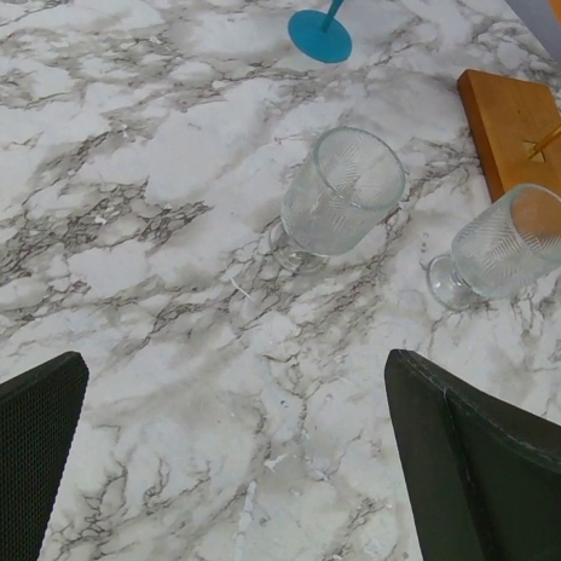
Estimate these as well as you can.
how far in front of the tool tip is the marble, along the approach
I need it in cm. 31.2 cm.
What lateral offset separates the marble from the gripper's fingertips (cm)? Left 11.9 cm.
